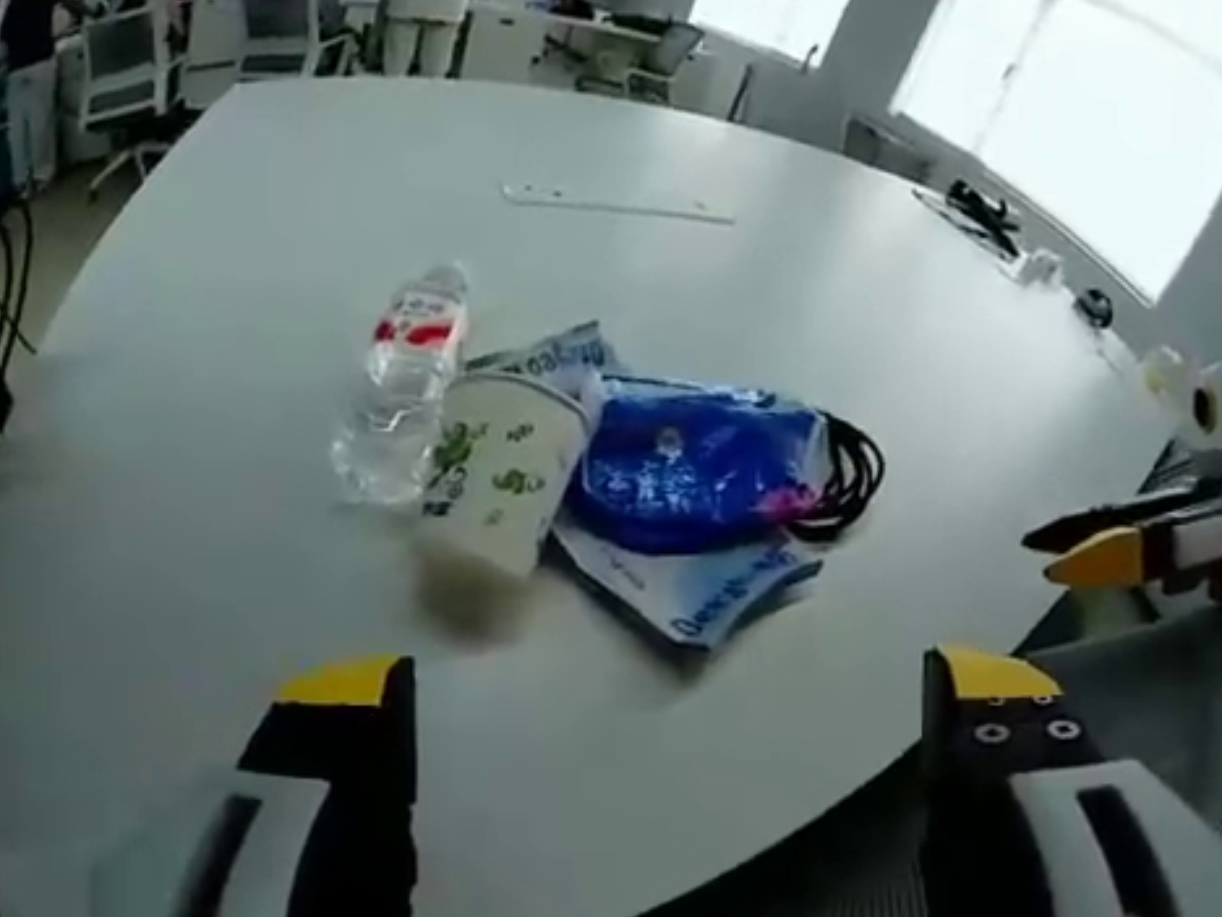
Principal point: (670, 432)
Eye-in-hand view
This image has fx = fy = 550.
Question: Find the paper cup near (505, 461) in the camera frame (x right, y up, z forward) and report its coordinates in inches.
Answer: (-2.6, -0.7, 8.4)

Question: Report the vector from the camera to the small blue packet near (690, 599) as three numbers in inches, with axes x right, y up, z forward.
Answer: (0.4, -3.5, 10.1)

